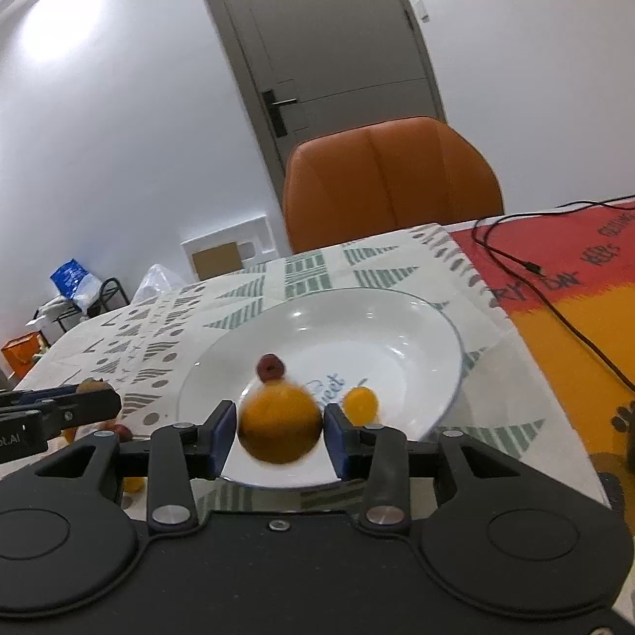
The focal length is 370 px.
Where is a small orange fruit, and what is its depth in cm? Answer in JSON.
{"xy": [281, 422], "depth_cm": 12.0}
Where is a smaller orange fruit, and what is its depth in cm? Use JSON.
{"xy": [359, 404], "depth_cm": 22.1}
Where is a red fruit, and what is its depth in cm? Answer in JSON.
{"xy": [269, 369], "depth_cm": 28.7}
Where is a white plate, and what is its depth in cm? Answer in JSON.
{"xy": [337, 340], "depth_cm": 31.0}
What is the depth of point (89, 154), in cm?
155.9
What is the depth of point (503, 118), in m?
1.06
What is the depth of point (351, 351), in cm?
29.4
